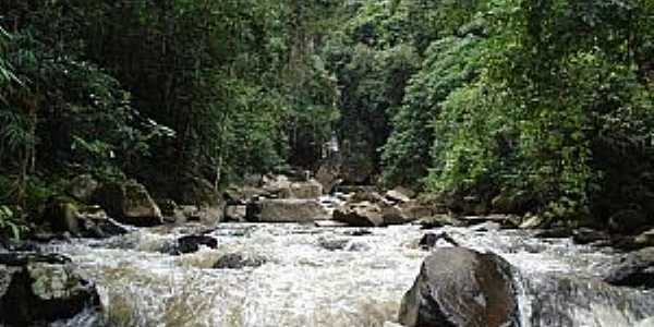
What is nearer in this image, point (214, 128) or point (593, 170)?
point (593, 170)

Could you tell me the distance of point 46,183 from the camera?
1050cm

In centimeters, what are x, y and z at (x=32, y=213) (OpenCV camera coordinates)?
(-412, 69, 946)

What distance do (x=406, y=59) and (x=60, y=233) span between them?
1980 centimetres

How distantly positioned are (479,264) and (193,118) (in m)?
10.00

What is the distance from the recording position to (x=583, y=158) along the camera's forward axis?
9.92 m

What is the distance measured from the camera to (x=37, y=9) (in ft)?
24.5

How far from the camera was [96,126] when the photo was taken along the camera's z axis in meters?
7.51

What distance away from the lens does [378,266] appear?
24.4ft

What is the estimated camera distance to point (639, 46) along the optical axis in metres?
8.47

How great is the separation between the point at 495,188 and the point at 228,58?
21.6 feet

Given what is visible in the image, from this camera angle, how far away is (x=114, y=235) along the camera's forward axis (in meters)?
9.68

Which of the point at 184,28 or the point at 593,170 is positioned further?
the point at 184,28

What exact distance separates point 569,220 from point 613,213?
853 millimetres

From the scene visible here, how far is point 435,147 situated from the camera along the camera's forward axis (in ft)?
63.3

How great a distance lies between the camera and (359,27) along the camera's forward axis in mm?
31828

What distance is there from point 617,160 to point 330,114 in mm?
20597

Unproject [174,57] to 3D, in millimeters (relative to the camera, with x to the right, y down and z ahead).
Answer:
(-3127, -2185, 13938)

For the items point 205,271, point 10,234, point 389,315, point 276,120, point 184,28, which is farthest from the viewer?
point 276,120

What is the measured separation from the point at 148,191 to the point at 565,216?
27.0ft

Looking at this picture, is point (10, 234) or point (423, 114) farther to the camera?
point (423, 114)

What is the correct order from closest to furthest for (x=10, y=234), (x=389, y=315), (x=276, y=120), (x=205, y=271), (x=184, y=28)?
(x=389, y=315) < (x=205, y=271) < (x=10, y=234) < (x=184, y=28) < (x=276, y=120)

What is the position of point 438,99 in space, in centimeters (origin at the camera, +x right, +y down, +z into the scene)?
(341, -195, 2069)
